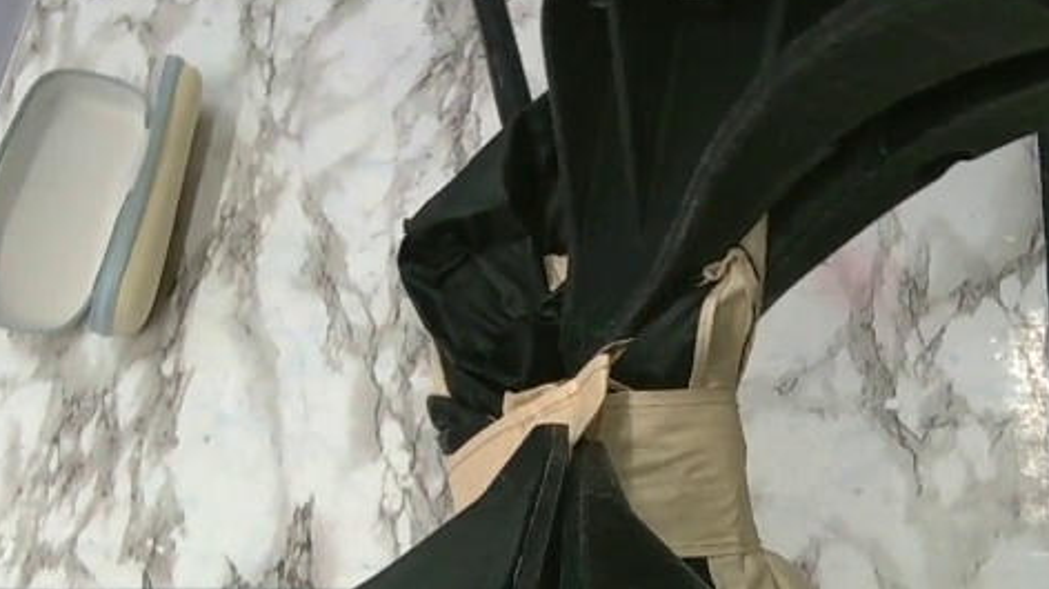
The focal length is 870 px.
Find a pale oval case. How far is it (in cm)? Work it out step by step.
Position in the image: (72, 230)
Opposite edges: (45, 332), (108, 79)
Span in the image = √((108 − 45)² + (332 − 79)²) = 261 px
True span ≈ 17.9 cm
Depth = focal length × true span ÷ span in the image = 870 × 17.9 ÷ 261 = 59.7 cm
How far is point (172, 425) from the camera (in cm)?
51.4
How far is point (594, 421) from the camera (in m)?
0.149
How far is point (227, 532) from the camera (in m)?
0.483
